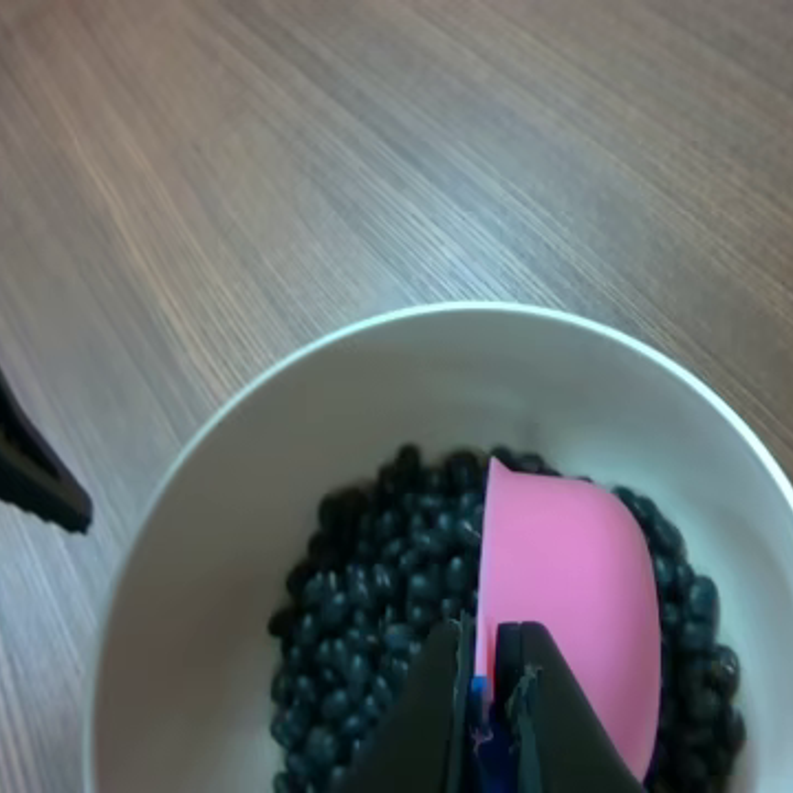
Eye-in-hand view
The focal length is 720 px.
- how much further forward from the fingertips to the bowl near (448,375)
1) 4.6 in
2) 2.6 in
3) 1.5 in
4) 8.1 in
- 1
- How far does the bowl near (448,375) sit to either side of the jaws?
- Left by 0.5 in
